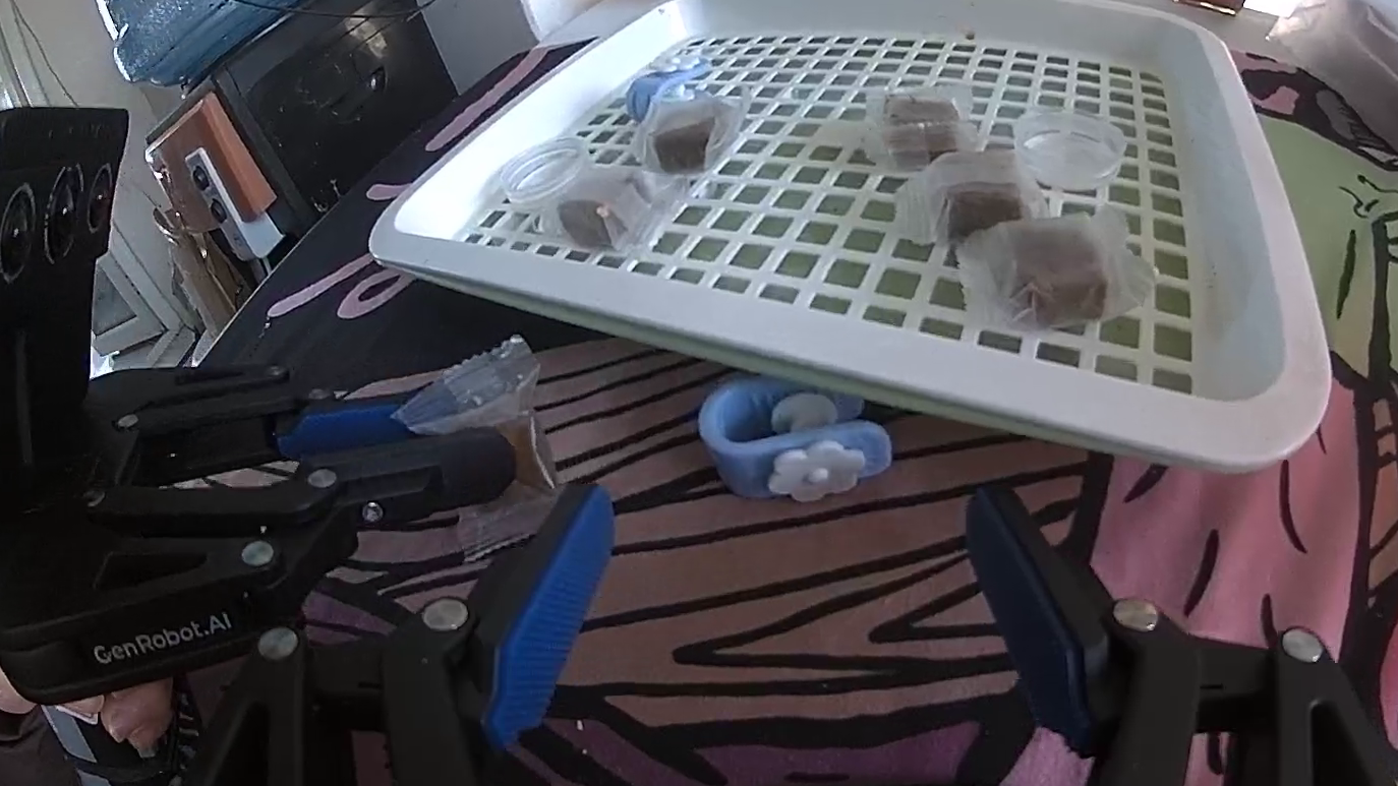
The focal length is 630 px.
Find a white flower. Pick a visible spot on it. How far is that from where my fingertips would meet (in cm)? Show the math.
Where the fingertips would meet: at (796, 496), depth ≈ 12.9 cm
White flower: at (823, 471), depth ≈ 13.5 cm
Forward = object depth - fingertip depth = 13.5 - 12.9 = 0.6 cm
Right of the fingertips ≈ 0.6 cm
Down from the fingertips ≈ -0.4 cm
Straight-line distance = √(forward² + right² + down²) = √(0.6² + 0.6² + (-0.4)²) = 0.9 cm
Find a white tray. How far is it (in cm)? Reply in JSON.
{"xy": [783, 268], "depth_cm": 18.4}
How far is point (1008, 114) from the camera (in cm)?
23.1
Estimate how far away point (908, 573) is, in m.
0.127
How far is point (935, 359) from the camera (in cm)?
12.1
